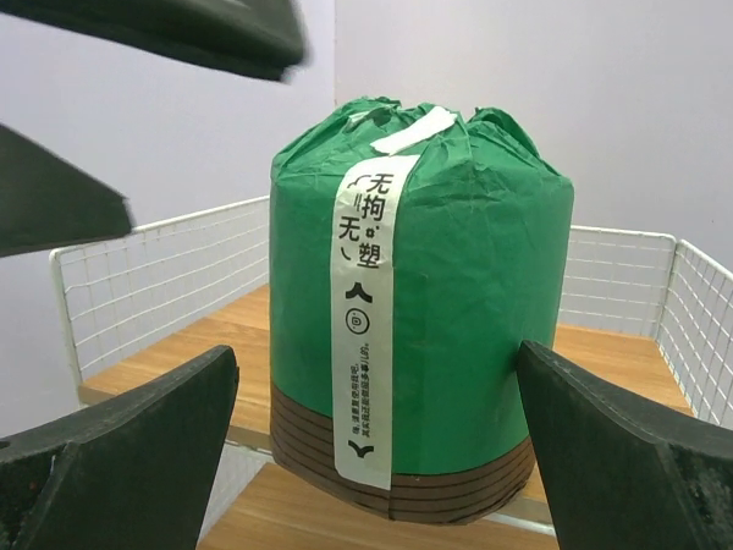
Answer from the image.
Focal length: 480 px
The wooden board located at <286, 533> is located 27.3 centimeters from the end effector's fingertips.
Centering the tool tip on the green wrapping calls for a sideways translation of 3.0 centimeters to the right.
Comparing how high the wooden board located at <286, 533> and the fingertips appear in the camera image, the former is lower.
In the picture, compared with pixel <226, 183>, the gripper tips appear lower.
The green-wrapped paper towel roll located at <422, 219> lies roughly 4.8 centimeters from the fingertips.
